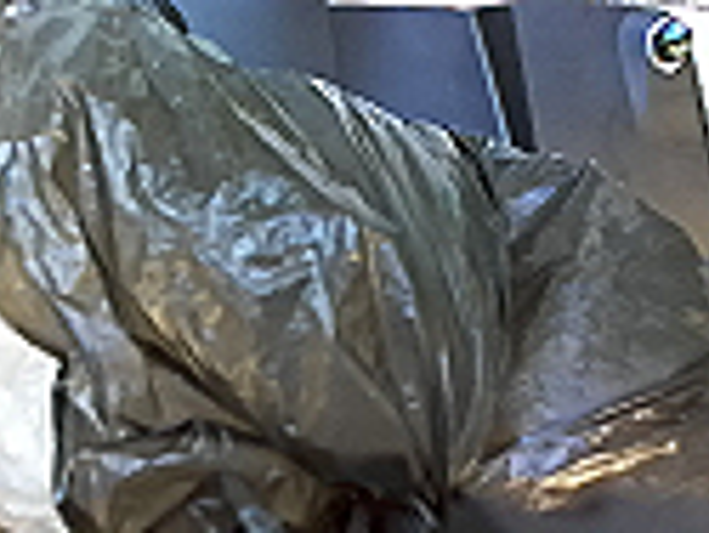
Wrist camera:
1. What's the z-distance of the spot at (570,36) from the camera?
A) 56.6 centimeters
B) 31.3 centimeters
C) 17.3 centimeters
A
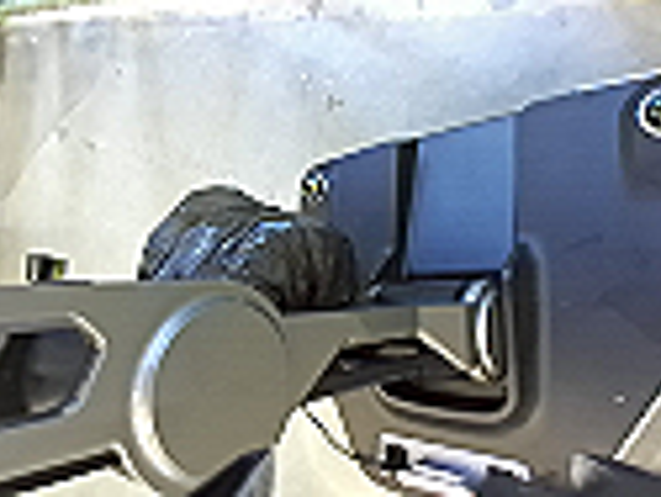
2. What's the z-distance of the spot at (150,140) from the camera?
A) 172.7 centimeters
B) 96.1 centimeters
A
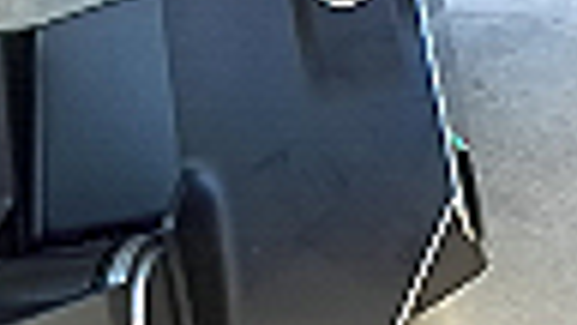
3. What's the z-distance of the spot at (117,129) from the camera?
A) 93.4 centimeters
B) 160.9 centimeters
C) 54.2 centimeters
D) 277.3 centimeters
C
